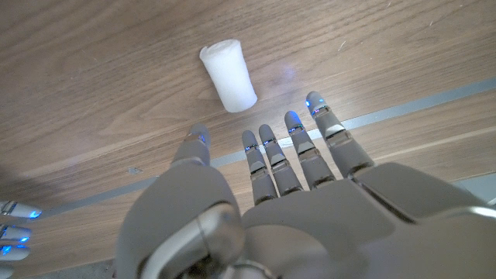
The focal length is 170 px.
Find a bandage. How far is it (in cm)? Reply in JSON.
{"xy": [229, 75], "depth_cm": 14.3}
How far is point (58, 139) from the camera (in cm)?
20.1
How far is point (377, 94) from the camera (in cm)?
20.7
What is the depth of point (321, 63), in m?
0.174
